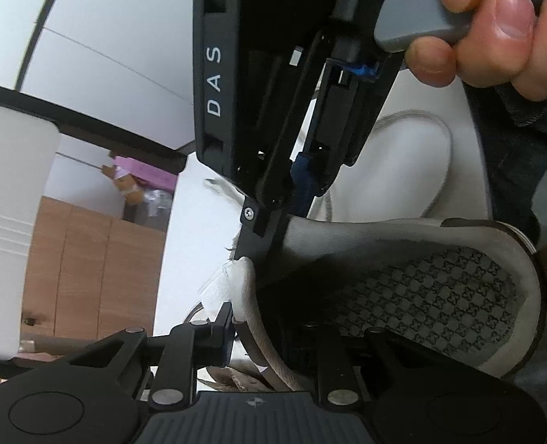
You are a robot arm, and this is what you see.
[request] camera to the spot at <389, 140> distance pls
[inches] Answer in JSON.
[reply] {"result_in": 8.2}
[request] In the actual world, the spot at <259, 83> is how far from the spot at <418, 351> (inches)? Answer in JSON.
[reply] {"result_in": 3.5}
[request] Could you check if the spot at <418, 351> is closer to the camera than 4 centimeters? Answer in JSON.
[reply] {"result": false}
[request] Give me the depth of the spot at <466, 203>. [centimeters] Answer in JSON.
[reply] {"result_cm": 16.4}
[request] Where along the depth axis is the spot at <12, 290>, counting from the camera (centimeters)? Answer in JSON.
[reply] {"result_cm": 22.1}
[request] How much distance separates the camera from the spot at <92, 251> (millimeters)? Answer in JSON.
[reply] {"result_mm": 765}
